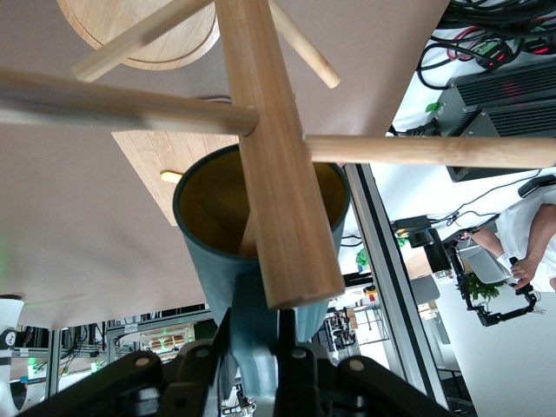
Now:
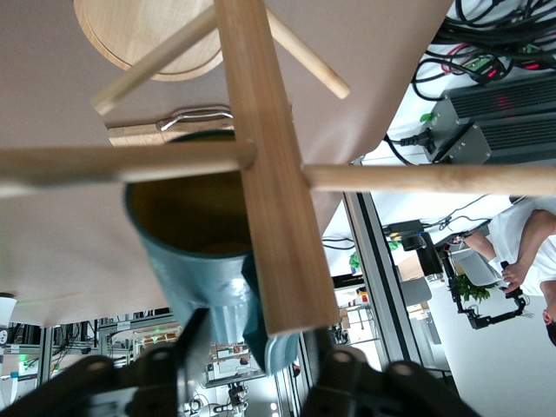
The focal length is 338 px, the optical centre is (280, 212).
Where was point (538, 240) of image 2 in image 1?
[546, 235]
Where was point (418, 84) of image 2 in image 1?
[423, 72]
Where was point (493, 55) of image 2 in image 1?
[500, 38]
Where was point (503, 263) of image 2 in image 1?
[512, 259]
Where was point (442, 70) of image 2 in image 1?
[448, 57]
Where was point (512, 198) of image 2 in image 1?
[520, 191]
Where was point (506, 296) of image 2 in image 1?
[517, 293]
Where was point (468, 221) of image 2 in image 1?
[476, 216]
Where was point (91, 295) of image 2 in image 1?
[98, 297]
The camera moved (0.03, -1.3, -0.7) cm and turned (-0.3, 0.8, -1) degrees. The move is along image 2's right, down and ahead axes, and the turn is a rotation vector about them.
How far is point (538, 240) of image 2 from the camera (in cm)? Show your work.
In image 1: (546, 235)
Lens distortion: small
Without the rotation = (546, 235) rotated by (0.3, -0.8, 1) degrees = (538, 238)
Shift in y = 238 - 240 = -2 px, too small to triangulate
Depth: about 144.0 cm
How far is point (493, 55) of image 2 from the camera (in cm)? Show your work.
In image 1: (500, 38)
Lens distortion: small
Without the rotation = (500, 38) rotated by (0.3, -0.8, 1) degrees = (497, 41)
Shift in y = 41 - 55 = -14 px
Pixels from centre = 41 - 212 = -171 px
Depth = (focal length * move down - pixels from centre * move ahead) / shift = (338 * (-1.3) - (-171) * (-0.7)) / (-14) = (-439.4 - 119.7) / (-14) = -559.1 / (-14) = 39.9 cm
